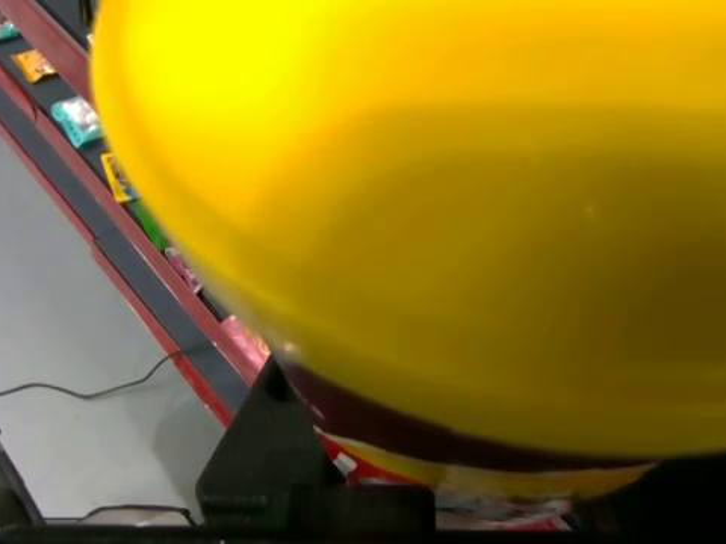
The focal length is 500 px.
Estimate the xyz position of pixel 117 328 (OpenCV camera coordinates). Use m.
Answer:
(-0.616, 0.145, 1.322)

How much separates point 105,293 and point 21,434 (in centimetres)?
36.6

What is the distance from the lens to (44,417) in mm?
1219

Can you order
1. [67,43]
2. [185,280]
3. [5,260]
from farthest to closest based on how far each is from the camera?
[5,260], [185,280], [67,43]

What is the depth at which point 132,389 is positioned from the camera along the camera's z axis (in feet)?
4.10

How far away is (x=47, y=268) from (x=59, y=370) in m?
0.31

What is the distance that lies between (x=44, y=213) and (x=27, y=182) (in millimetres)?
143

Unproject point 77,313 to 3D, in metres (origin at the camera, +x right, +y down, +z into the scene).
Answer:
(-0.723, 0.107, 1.346)

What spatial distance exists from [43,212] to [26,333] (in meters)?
0.38

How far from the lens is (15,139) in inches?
64.13

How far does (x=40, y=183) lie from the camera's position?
5.119 ft

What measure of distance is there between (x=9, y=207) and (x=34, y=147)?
20.5 centimetres

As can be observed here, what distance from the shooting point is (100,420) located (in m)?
1.21

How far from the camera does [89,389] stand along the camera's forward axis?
1249 millimetres

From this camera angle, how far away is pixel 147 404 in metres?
1.23

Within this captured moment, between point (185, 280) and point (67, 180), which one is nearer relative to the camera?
point (185, 280)

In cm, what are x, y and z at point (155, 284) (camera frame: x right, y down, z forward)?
(-50.7, 3.3, 128.1)

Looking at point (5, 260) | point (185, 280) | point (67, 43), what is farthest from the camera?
point (5, 260)

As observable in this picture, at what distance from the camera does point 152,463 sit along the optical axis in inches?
45.87

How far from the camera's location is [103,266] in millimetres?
1398

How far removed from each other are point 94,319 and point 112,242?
0.665ft

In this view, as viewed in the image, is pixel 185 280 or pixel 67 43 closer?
pixel 67 43
